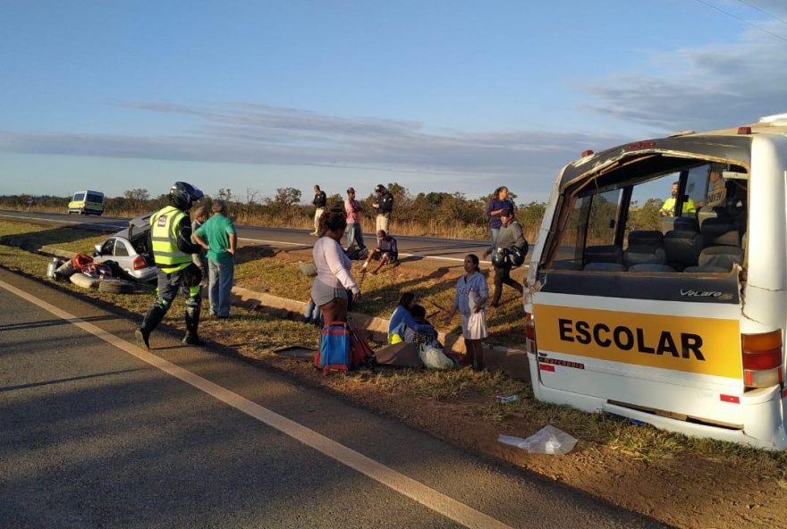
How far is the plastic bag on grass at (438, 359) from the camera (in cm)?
754.7
